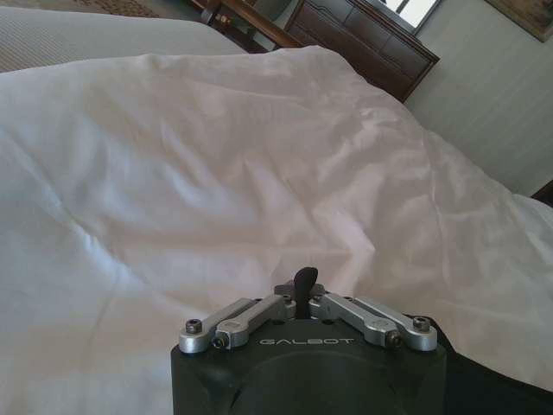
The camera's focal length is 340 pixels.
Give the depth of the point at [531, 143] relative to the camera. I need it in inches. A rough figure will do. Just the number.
114
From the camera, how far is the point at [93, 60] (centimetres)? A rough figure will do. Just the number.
30
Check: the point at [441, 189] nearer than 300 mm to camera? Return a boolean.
false
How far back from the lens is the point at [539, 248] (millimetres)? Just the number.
842
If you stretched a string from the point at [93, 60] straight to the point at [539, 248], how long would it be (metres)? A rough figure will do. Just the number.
1.01
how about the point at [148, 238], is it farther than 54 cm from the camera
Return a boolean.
false
